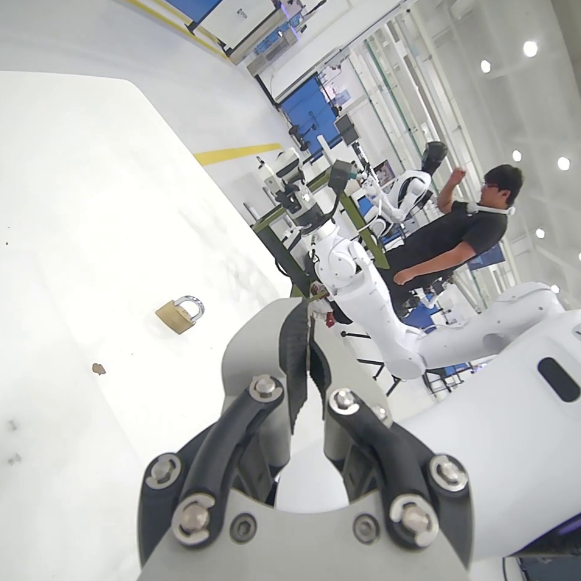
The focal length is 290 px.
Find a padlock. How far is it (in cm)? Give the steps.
Location: (172, 313)
Endpoints: (171, 301), (194, 324)
Apparent size = √((194 - 171)² + (324 - 301)²) = 33 px
Actual size ≈ 4.4 cm
Depth = focal length × actual size / apparent size = 290 × 4.4 / 33 = 38.7 cm
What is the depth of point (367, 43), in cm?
479.5
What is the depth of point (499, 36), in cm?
358.4
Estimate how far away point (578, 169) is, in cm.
373.3
